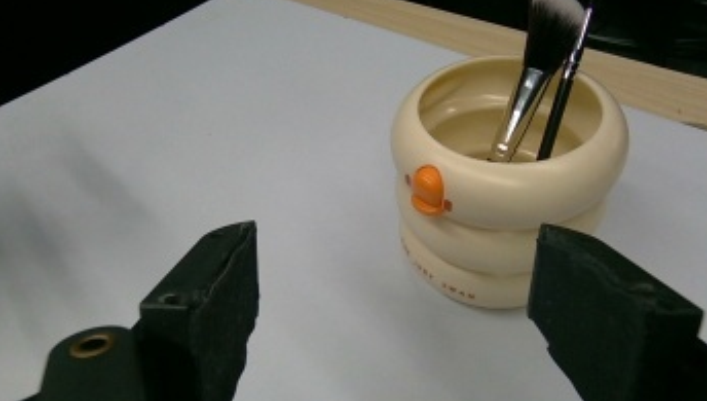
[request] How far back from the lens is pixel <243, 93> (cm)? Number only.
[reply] 42.5
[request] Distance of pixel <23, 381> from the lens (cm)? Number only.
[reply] 25.2
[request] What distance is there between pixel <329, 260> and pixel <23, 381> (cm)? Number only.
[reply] 19.1
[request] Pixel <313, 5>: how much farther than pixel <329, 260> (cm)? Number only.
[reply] 30.4
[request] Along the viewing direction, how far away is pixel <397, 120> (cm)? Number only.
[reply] 20.9
